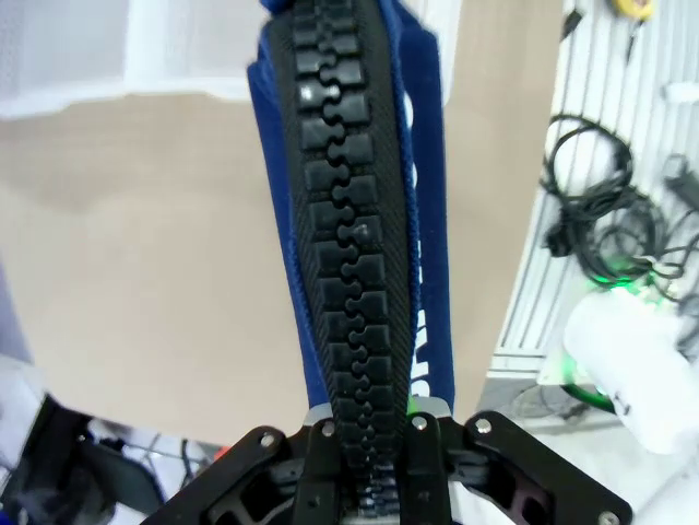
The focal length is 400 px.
Between the spot at [117, 471] and the pouch near [350, 220], the one more in the foreground is the pouch near [350, 220].
Of the spot at [152, 498] and the spot at [288, 329], the more remote from the camera is the spot at [152, 498].
The distance between the lens and the spot at [519, 86] is 11.5 inches.
The pouch near [350, 220] and the spot at [117, 471] sit about 73.3 inches from each other.
